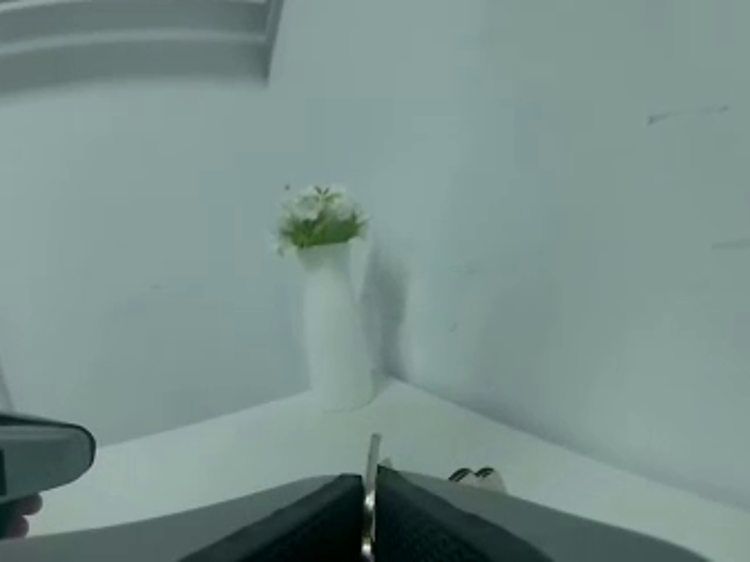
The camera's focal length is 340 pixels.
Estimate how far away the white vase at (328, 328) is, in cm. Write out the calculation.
True span ~ 7.6 cm
Endpoints: (305, 332), (360, 324)
Span in the image = sqrt((360 - 305)**2 + (332 - 324)**2) = 56 px
Distance = focal length * true span / span in the image = 340 * 7.6 / 56 = 46.1 cm
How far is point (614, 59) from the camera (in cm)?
20.8
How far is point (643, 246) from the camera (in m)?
0.23
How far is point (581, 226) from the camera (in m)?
0.28
